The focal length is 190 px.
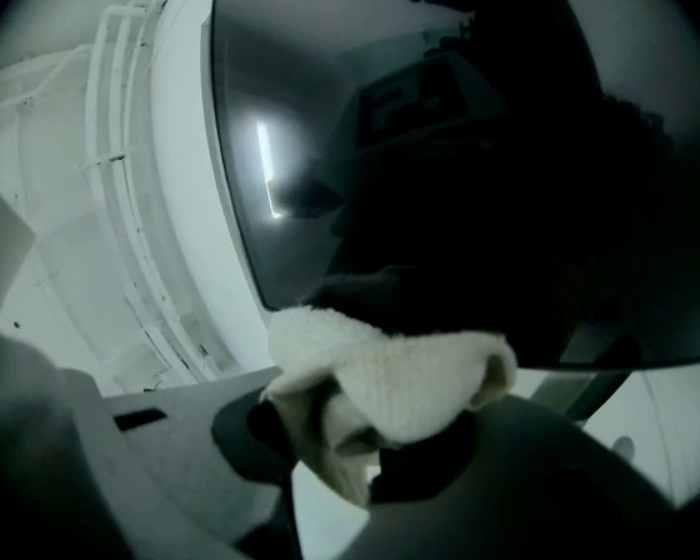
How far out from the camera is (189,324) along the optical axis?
4.797 ft

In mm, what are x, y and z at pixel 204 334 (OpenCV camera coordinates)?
(-1458, 567, 1601)

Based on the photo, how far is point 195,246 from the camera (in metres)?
0.806

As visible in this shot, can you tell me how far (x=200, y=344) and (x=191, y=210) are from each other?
1.549m

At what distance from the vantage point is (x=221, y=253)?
62.4 cm

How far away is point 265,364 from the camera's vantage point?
994mm

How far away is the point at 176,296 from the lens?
132.0 cm

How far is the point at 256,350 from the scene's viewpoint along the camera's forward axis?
946 millimetres

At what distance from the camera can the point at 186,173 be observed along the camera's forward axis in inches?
21.64

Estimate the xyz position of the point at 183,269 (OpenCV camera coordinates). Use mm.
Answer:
(-1351, -65, 1234)

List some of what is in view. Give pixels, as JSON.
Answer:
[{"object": "dark screen", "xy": [460, 138]}, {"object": "bunched cloth", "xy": [390, 374]}]

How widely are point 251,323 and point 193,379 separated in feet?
3.887

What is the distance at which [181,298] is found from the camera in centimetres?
135.9
